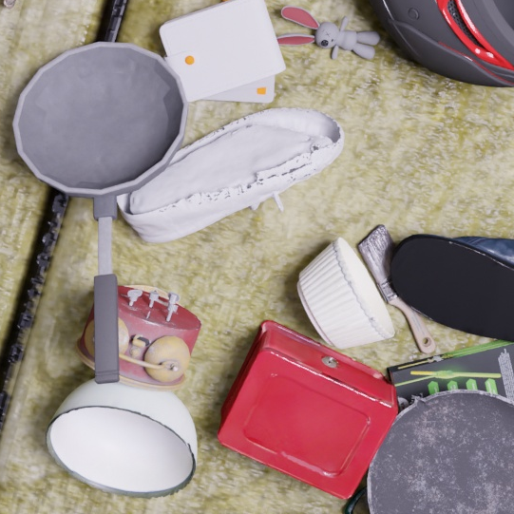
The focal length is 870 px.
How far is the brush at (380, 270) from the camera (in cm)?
95.6
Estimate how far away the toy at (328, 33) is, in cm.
93.9
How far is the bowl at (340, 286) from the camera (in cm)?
90.7
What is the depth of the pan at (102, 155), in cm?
85.3
